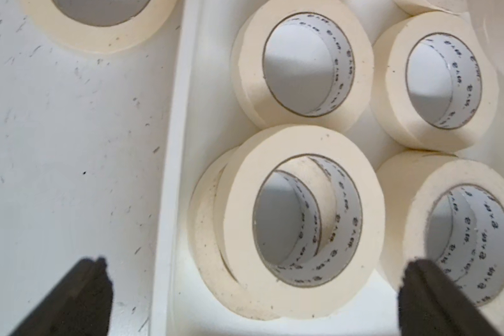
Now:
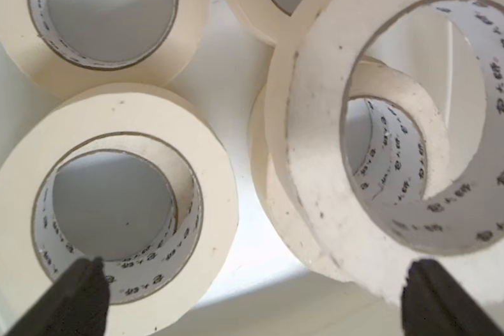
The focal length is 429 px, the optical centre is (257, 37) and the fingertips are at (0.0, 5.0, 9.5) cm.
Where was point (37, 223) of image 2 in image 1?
[254, 210]
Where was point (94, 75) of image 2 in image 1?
[292, 116]
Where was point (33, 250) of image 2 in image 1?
[251, 224]
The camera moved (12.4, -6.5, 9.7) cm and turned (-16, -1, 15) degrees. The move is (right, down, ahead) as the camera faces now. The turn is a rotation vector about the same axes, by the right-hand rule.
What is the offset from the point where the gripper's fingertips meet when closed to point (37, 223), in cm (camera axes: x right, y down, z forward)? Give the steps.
In image 1: (254, 210)
Lens distortion: small
Corrected for the turn = (254, 210) rotated by (16, 1, -15) degrees = (288, 78)
Disparity in x = 288 - 37 = 251 px
Pixels from centre = 288 - 257 = 31 px
Depth = (focal length * move right - pixels from centre * move ahead) / disparity = (429 * 12.4 - 31 * 9.7) / 251 = (5319.6 - 300.7) / 251 = 5018.9 / 251 = 20.0 cm
Right of the camera ~ -10.3 cm
Down from the camera ~ 8.1 cm
Offset = (right, down, depth) - fingertips = (-10.3, 8.1, 20.0) - (0.0, 5.0, 9.5) = (-10.3, 3.1, 10.5) cm
Between the fingers? no
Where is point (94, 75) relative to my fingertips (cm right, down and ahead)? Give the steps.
In image 1: (292, 116)
Lens distortion: small
Corrected for the turn = (292, 116) rotated by (16, 1, -15) degrees = (303, -16)
Disparity in x = 303 - 94 = 209 px
Pixels from centre = 303 - 257 = 46 px
Depth = (focal length * move right - pixels from centre * move ahead) / disparity = (429 * 12.4 - 46 * 9.7) / 209 = (5319.6 - 446.2) / 209 = 4873.4 / 209 = 23.3 cm
Right of the camera = (x - centre x) * depth / focal length = (94 - 257) * 23.3 / 429 = -8.9 cm
Down from the camera = (y - centre y) * depth / focal length = (75 - 37) * 23.3 / 429 = 2.1 cm
Offset = (right, down, depth) - fingertips = (-8.9, 2.1, 23.3) - (0.0, 5.0, 9.5) = (-8.9, -2.9, 13.8) cm
Between the fingers? no
